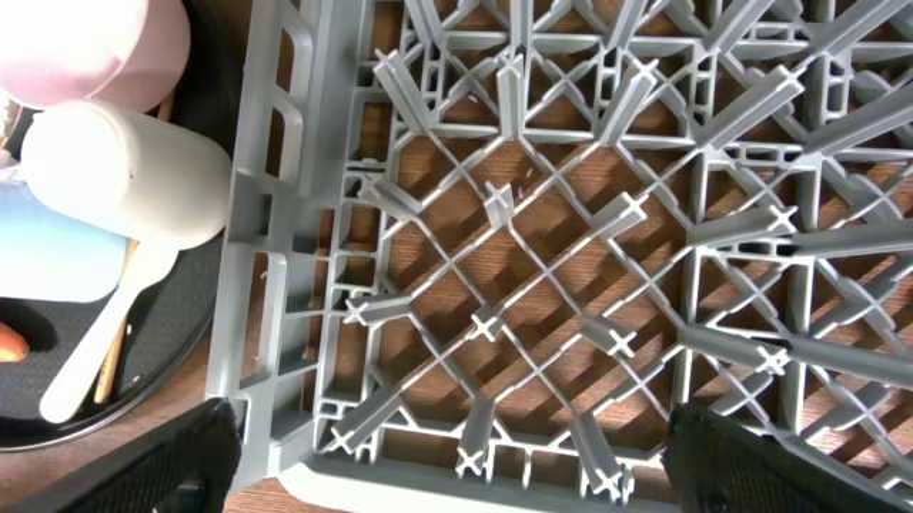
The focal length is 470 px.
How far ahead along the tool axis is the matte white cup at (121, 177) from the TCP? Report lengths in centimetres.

~14.1 centimetres.

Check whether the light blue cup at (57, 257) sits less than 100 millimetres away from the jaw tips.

Nope.

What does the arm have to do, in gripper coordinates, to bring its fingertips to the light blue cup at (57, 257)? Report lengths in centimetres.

23.0 centimetres to the left; 4.0 centimetres down; 16.8 centimetres forward.

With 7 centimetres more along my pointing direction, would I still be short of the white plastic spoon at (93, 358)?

Yep.

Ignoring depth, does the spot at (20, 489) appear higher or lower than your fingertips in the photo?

Lower.

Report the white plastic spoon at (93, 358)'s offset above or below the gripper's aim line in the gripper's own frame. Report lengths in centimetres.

11.4 centimetres down.

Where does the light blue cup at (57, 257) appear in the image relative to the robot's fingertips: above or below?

Above.

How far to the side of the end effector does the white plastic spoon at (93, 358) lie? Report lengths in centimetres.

23.6 centimetres to the left.

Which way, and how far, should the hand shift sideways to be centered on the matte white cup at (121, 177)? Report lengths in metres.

0.158 metres to the left.

